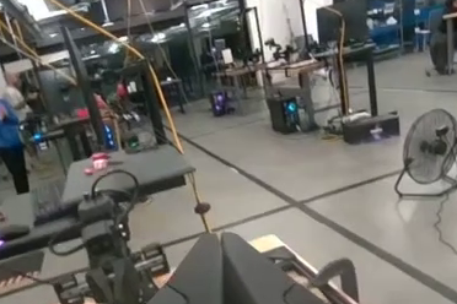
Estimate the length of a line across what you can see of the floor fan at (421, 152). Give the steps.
Actual span ≈ 39.5 cm
Opposite edges: (403, 151), (456, 155)
Span in pixels = √((456 - 403)² + (155 - 151)²) = 53 px
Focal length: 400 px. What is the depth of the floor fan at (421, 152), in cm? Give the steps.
Depth = focal length × actual span / span in pixels = 400 × 39.5 / 53 = 298.1 cm
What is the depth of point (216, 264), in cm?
8.4
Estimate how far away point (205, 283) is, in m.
0.07
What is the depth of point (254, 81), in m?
6.42
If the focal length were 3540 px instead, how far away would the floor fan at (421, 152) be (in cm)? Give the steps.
Depth = focal length × actual span / span in pixels = 3540 × 39.5 / 53 = 2638.3 cm
